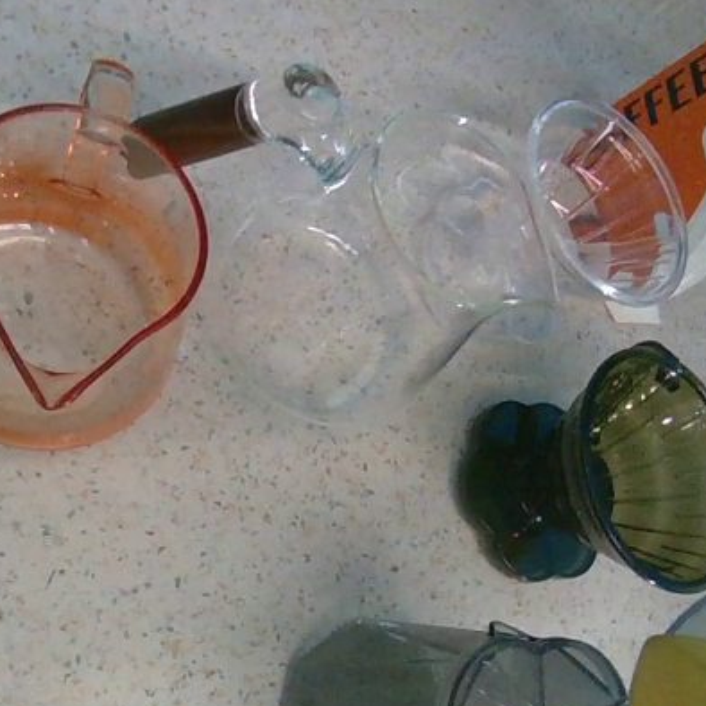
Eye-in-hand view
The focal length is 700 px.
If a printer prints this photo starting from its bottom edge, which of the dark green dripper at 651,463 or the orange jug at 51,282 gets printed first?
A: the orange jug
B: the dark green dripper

B

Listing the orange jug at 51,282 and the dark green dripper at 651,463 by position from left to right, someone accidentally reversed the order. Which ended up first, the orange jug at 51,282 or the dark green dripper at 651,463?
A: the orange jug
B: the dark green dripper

B

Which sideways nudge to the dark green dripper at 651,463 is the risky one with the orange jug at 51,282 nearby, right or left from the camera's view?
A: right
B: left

B

